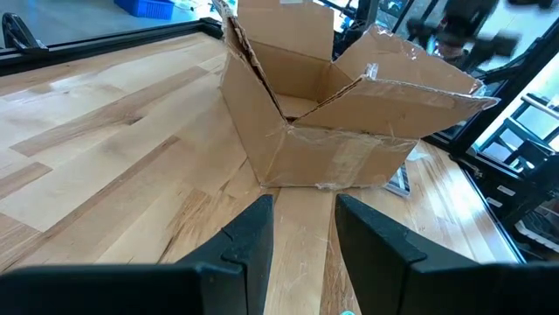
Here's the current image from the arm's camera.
Is the box located at (333, 118) inside 110 mm of the manipulator's finger tips? Answer: No
